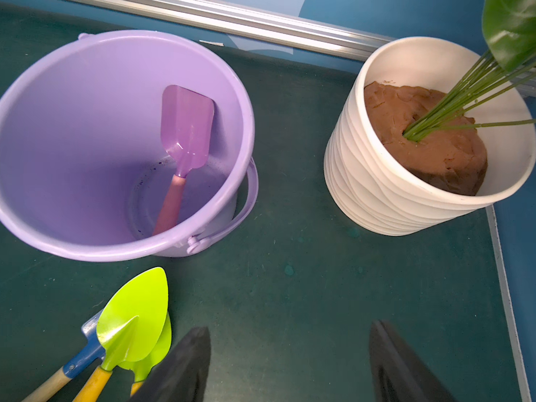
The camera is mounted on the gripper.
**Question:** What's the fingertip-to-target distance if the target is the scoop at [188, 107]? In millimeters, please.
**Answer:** 274 mm

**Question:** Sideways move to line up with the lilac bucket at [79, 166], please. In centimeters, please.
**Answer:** 23.1 cm left

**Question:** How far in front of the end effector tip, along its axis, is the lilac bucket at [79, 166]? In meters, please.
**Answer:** 0.199 m

